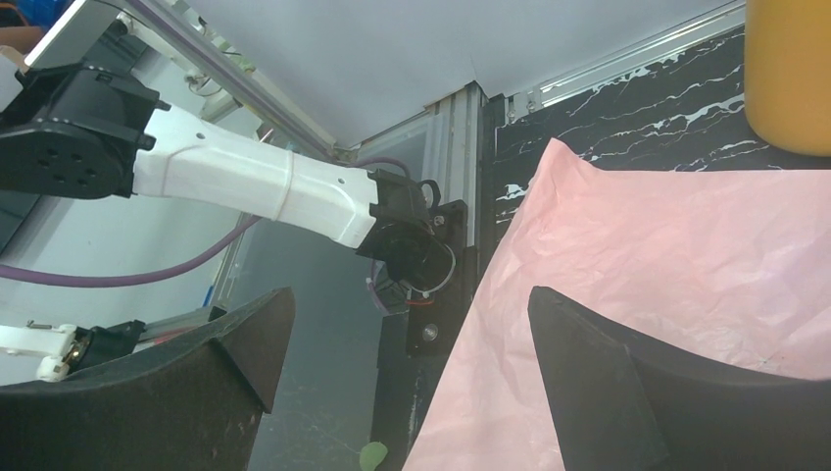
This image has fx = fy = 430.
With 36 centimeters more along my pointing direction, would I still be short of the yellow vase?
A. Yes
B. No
B
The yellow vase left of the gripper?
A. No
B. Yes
A
